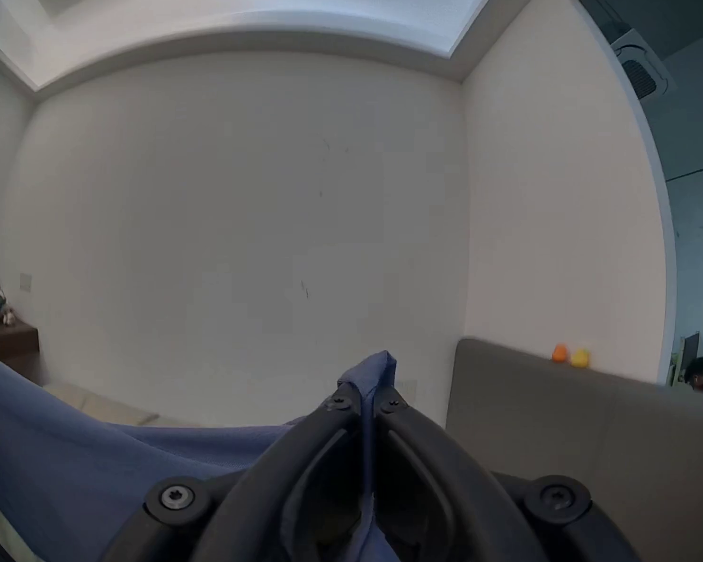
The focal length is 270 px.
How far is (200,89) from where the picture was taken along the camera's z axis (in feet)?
3.189

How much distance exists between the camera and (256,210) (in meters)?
0.998

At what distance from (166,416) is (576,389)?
1.395 metres

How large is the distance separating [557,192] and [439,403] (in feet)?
3.156

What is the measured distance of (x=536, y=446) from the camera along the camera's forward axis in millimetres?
470

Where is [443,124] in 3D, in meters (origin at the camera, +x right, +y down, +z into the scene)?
(0.465, -0.807, 1.172)

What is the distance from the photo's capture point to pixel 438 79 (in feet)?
3.816

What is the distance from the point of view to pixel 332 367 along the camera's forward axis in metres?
1.014

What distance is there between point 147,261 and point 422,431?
120.5 centimetres

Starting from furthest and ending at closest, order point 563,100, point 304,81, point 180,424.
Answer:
point 304,81, point 180,424, point 563,100

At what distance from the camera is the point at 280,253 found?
3.300 feet

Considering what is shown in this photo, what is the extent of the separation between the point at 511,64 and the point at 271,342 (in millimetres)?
1499

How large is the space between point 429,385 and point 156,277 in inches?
48.14

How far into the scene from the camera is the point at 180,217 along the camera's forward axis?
940 mm

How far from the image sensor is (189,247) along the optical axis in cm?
94.3

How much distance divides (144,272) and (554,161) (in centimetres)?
151.9

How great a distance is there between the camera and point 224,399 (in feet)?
3.059

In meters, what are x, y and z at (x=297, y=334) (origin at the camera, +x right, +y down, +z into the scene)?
(-0.206, 0.202, 0.999)

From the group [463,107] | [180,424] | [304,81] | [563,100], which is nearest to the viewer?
[563,100]

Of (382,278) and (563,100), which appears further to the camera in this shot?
(382,278)

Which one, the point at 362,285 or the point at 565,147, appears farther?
the point at 362,285

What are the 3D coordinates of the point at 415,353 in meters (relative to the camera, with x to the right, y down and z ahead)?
(0.263, 0.302, 1.072)

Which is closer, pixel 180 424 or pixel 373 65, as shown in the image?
pixel 180 424
